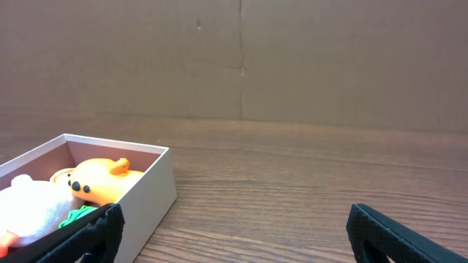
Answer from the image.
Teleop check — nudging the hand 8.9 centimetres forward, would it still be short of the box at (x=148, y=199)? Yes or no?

Yes

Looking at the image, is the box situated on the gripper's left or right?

Left

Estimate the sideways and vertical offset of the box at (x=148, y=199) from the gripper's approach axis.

Left 10.3 centimetres / down 12.7 centimetres

